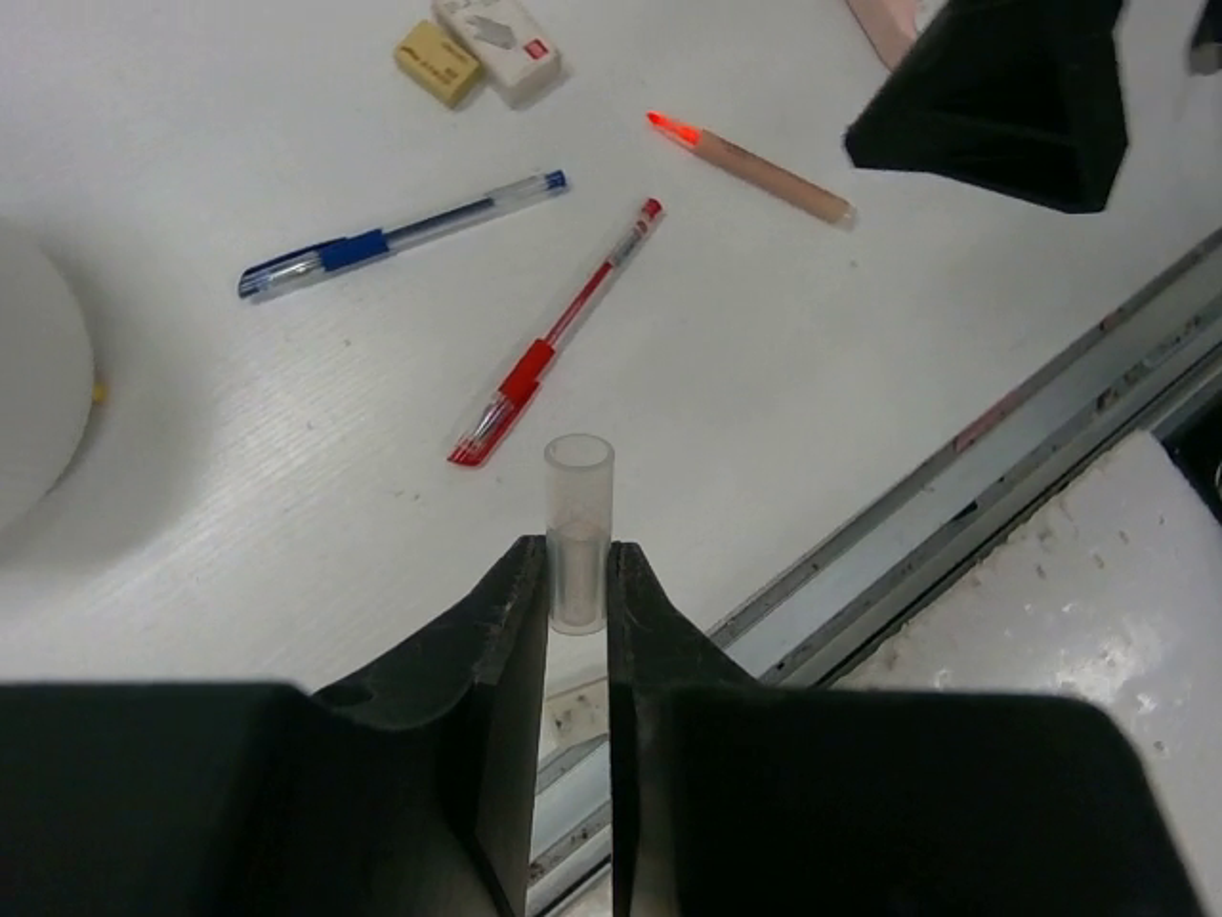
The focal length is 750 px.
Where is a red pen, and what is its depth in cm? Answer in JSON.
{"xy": [554, 335], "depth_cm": 32.5}
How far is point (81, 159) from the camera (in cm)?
31.5
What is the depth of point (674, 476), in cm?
33.0
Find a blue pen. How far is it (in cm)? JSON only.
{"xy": [401, 234], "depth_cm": 32.2}
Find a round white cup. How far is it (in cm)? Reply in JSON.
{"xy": [29, 383], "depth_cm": 25.0}
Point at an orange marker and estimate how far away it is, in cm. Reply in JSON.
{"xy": [755, 169], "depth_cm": 34.2}
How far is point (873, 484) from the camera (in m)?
0.34
